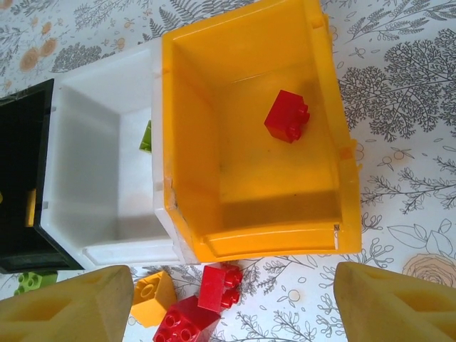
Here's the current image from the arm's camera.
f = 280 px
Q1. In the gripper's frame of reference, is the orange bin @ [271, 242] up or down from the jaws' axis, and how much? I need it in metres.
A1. 0.056 m down

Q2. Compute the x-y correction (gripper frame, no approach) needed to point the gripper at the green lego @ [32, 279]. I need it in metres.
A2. 0.212 m to the left / 0.159 m down

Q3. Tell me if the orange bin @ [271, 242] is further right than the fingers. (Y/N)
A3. Y

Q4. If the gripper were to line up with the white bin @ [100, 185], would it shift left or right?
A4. Left

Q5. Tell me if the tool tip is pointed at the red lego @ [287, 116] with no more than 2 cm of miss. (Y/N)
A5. N

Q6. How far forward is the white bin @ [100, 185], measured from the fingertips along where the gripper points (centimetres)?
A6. 17.8 cm

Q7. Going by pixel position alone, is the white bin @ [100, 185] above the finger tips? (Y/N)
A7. Y

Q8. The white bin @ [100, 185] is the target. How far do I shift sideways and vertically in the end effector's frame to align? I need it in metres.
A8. 0.131 m to the left / 0.060 m down

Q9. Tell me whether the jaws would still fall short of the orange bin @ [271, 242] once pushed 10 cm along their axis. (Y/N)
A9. N

